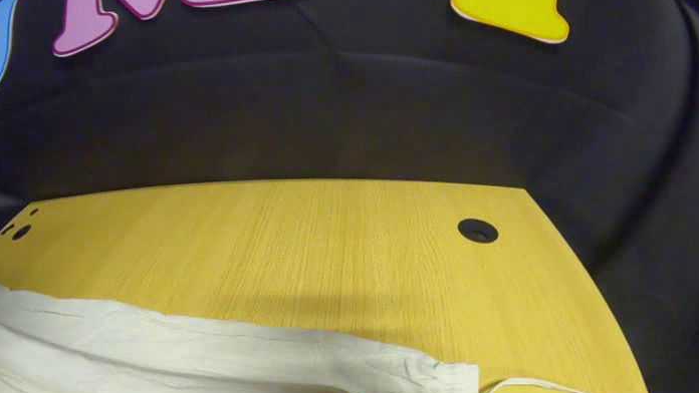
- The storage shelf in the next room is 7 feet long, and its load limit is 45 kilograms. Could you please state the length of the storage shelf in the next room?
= The storage shelf in the next room is 7 feet long.
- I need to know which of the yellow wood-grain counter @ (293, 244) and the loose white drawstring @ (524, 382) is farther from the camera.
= yellow wood-grain counter
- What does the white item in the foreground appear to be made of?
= Fabric or cloth
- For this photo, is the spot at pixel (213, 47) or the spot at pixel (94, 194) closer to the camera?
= spot at pixel (213, 47)
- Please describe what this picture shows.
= The picture shows a yellow wood-grain tabletop with a piece of white cloth lying along its near side, set against a black backdrop bearing parts of large colourful letters or shapes.
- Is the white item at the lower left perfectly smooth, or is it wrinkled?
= It is wrinkled.
